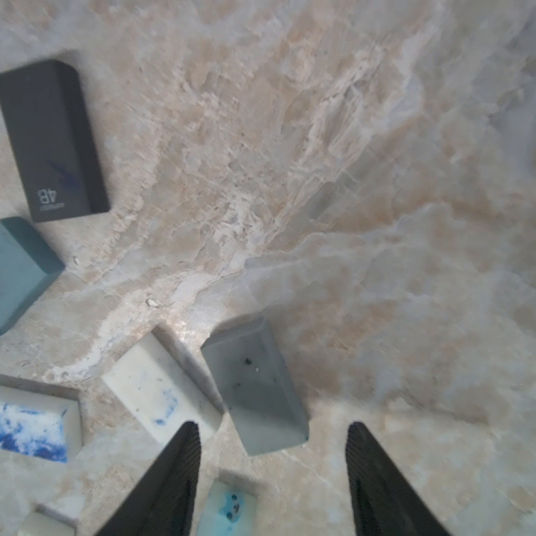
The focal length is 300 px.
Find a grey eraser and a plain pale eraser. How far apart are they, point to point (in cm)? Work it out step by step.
Grey eraser: at (242, 356), depth ≈ 10.5 cm
Plain pale eraser: at (147, 380), depth ≈ 11.3 cm
Gap in the image plane ≈ 3.8 cm
Depth gap = 11.3 - 10.5 = 0.8 cm
Distance = sqrt(gap in the image plane^2 + depth gap^2) = sqrt(3.8^2 + 0.8^2) = 3.9 cm
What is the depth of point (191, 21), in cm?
9.2
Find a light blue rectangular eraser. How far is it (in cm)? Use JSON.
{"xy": [13, 266], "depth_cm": 11.0}
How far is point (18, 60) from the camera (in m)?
0.103
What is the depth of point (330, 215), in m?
0.099
